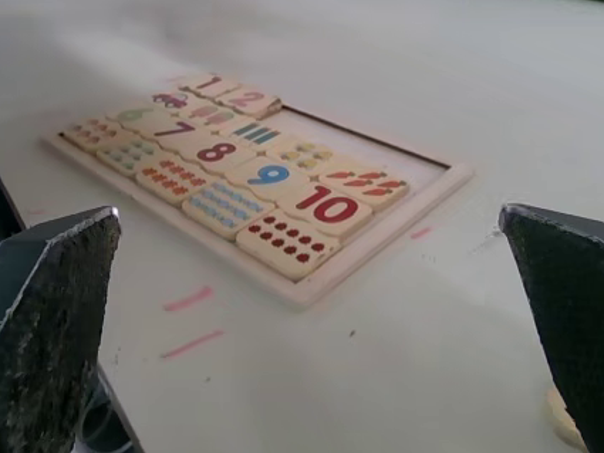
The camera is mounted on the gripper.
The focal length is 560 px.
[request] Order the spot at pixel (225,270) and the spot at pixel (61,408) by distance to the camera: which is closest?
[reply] The spot at pixel (61,408)
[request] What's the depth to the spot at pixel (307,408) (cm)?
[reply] 16.8 cm
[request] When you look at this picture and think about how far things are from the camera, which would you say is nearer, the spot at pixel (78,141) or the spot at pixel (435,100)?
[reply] The spot at pixel (78,141)
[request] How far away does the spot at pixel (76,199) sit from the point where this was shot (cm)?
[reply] 25.5 cm
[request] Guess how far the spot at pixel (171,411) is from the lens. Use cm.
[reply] 16.6 cm
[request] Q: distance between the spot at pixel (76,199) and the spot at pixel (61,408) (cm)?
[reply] 20.1 cm
